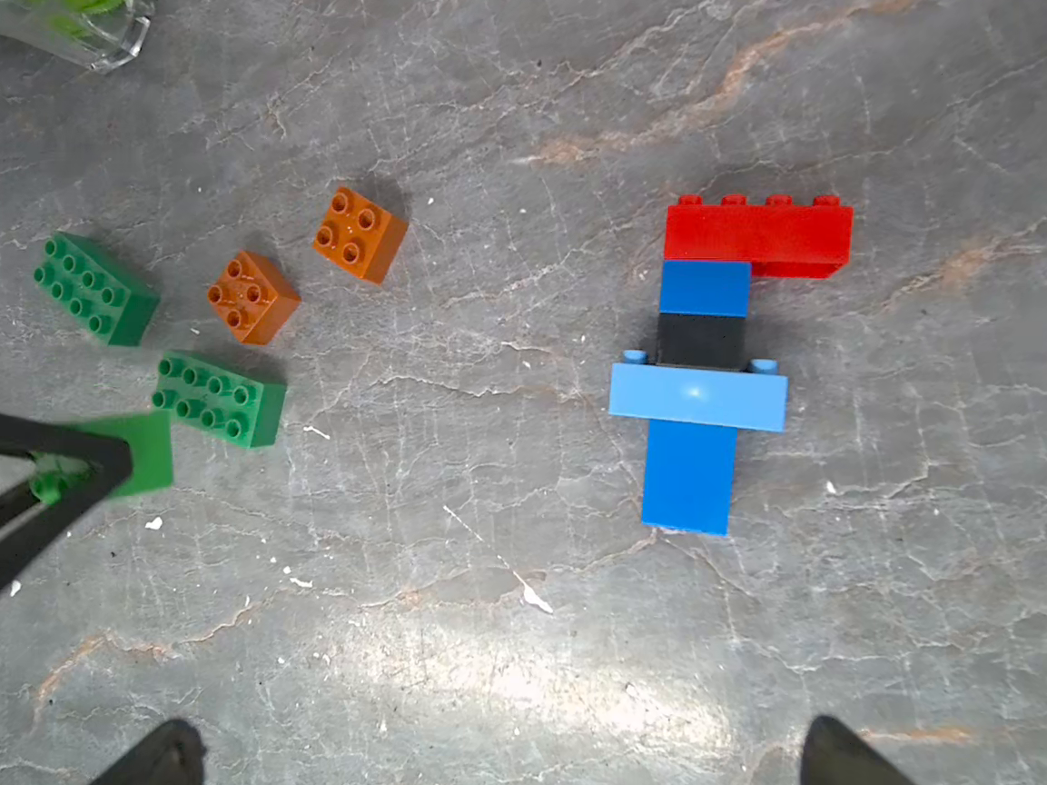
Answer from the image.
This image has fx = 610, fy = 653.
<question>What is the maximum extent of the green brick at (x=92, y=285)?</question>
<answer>about 2.8 inches</answer>
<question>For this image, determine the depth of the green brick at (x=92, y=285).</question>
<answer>about 12.9 inches</answer>
